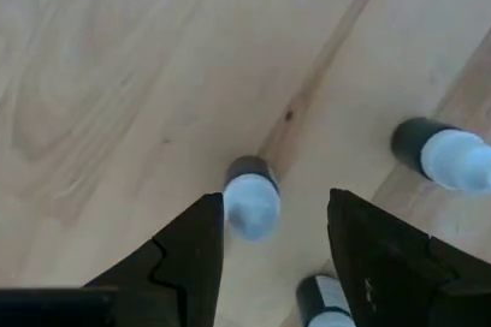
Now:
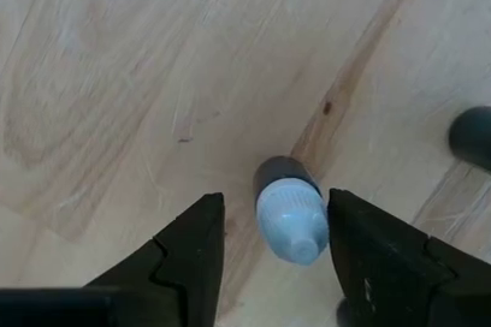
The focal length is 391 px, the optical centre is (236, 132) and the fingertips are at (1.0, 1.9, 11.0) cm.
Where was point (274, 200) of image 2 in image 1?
[237, 191]
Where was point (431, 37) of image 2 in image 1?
[377, 57]
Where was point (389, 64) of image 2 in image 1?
[342, 78]
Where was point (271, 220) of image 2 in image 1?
[233, 208]
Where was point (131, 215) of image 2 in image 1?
[121, 204]
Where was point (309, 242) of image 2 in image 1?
[260, 224]
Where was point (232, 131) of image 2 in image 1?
[208, 133]
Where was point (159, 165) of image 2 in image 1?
[145, 161]
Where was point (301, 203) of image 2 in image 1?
[259, 195]
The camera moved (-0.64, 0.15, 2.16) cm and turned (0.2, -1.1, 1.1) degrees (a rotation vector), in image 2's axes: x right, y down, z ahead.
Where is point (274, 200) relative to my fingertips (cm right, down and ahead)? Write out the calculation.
Match in image 1: (237, 191)
Lens distortion: small
With the camera's turn undone = (237, 191) rotated by (-0.2, 1.1, -1.1) degrees = (246, 192)
Parallax in x = 246 - 274 = -28 px
Pixels from centre = 246 - 236 = 10 px
Depth = (focal length * move right - pixels from centre * move ahead) / parallax = (391 * (-0.64) - 10 * 2.16) / (-28) = (-250.24 - 21.6) / (-28) = -271.84 / (-28) = 9.7 cm
Right of the camera = (x - centre x) * depth / focal length = (274 - 236) * 9.7 / 391 = 0.9 cm
Down from the camera = (y - centre y) * depth / focal length = (200 - 132) * 9.7 / 391 = 1.7 cm
From the fingertips = (right, down, depth) - fingertips = (0.9, 1.7, 9.7) - (1.0, 1.9, 11.0) = (-0.1, -0.2, -1.3) cm
If I closed now, would that point be between the fingertips? yes
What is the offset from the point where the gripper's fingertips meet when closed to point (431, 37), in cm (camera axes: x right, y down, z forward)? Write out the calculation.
Match in image 1: (377, 57)
Lens distortion: small
With the camera's turn undone = (377, 57) rotated by (-0.2, 1.1, -1.1) degrees = (384, 55)
Parallax in x = 384 - 431 = -47 px
Pixels from centre = 384 - 236 = 148 px
Depth = (focal length * move right - pixels from centre * move ahead) / parallax = (391 * (-0.64) - 148 * 2.16) / (-47) = (-250.24 - 319.68) / (-47) = -569.92 / (-47) = 12.1 cm
Right of the camera = (x - centre x) * depth / focal length = (431 - 236) * 12.1 / 391 = 6.0 cm
Down from the camera = (y - centre y) * depth / focal length = (37 - 132) * 12.1 / 391 = -2.9 cm
From the fingertips = (right, down, depth) - fingertips = (6.0, -2.9, 12.1) - (1.0, 1.9, 11.0) = (5.0, -4.8, 1.1) cm
If I closed now, would that point be between the fingertips? no
